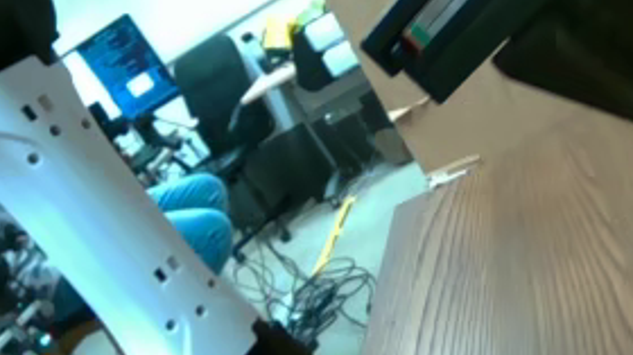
Input: distance camera the spot at pixel x=209, y=163
Answer in m. Round it. Format: JSON
Output: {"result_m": 3.77}
Input: How much is the distance from the spot at pixel x=412, y=304 to the spot at pixel x=3, y=66 (m)? Round it. Format: JSON
Output: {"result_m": 0.46}
Input: What's the distance from my viewpoint to the spot at pixel x=412, y=304 (m)? Round it. Format: JSON
Output: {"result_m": 0.72}
Input: Now find how far the spot at pixel x=136, y=139 is from the spot at pixel x=482, y=14. Answer in m. Round it. Format: JSON
Output: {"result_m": 2.52}
Input: The spot at pixel x=3, y=66 — depth (m)? Round it. Format: JSON
Output: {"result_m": 0.37}
Input: Does the spot at pixel x=123, y=276 lie beyond 0.9 m of the camera? Format: JSON
Output: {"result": false}
Input: Can you estimate how far the spot at pixel x=209, y=163 is from the spot at pixel x=123, y=276 (m)? Round it. Format: JSON
Output: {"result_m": 3.41}
Input: Where along the depth axis is the spot at pixel x=507, y=7, counting from the camera (m)? Round it. Format: JSON
Output: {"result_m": 0.17}
